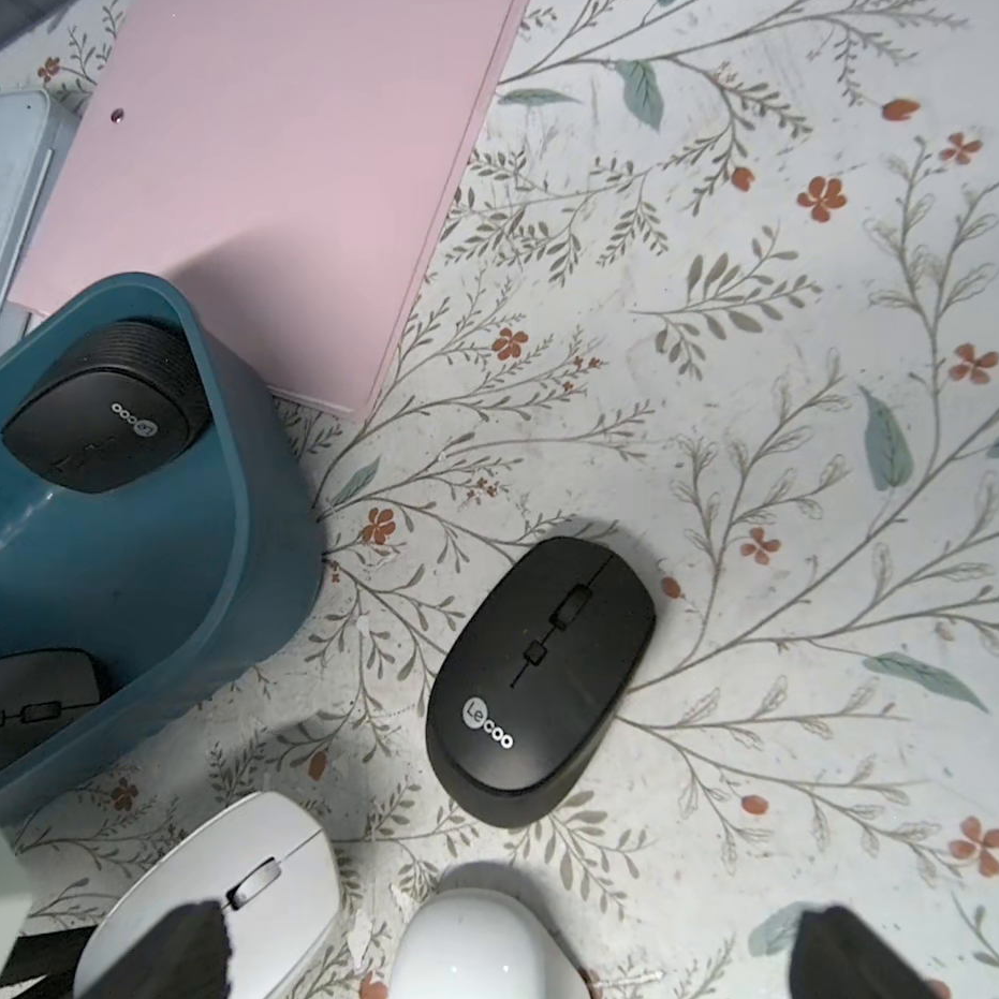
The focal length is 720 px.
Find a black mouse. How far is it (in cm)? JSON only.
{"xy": [539, 677], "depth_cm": 23.9}
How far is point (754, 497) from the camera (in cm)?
25.5
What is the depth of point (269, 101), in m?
0.37
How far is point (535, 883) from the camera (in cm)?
25.5
